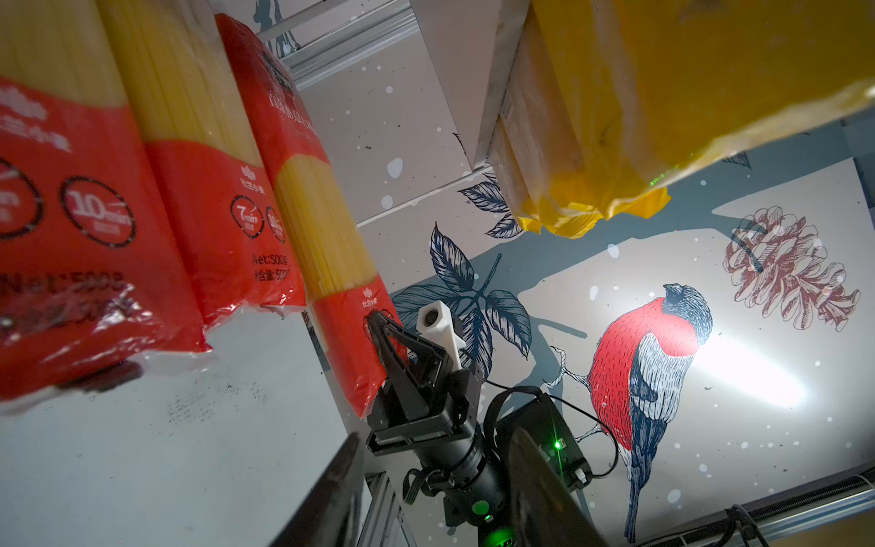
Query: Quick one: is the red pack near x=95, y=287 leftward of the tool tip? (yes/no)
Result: Yes
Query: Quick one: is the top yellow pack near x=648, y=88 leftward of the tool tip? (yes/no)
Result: No
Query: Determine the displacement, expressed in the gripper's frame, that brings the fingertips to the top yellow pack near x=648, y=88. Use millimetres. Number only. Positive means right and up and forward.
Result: [47, 90, 13]
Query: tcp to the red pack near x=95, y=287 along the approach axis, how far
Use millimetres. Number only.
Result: 14
